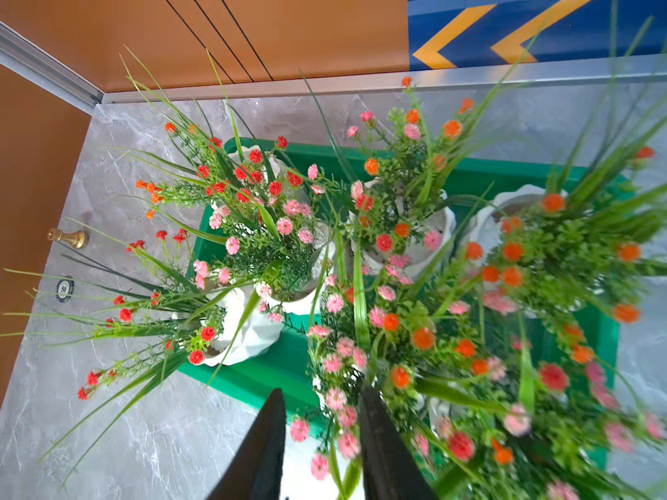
the small gold chess pawn seen at 67,236 depth from viewpoint: 44 centimeters
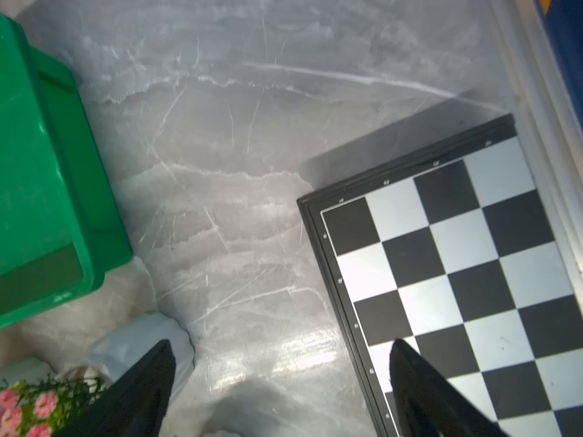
the black-and-grey checkered board seen at 469,265 depth from viewpoint: 18 centimeters
